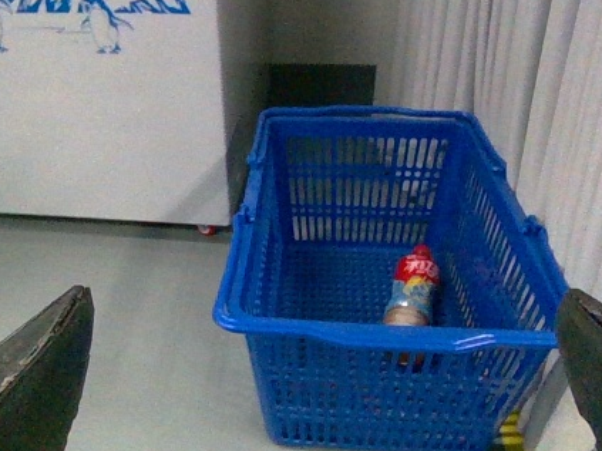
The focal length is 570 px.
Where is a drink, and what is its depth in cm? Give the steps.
Location: (413, 289)
Endpoints: (393, 282), (434, 290)
Size in pixels = √((434 - 393)² + (290 - 282)²) = 42 px
Physical size ≈ 5.5 cm
Distance from the camera = focal length · physical size / size in pixels = 570 · 5.5 / 42 = 74.6 cm
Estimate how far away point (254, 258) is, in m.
0.62
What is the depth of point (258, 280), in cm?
62.1
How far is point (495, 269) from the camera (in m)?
0.66
